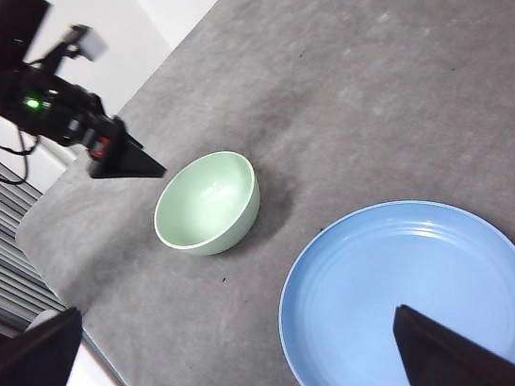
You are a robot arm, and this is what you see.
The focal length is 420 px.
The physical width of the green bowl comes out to 134 mm.
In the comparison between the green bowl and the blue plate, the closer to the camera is the blue plate.
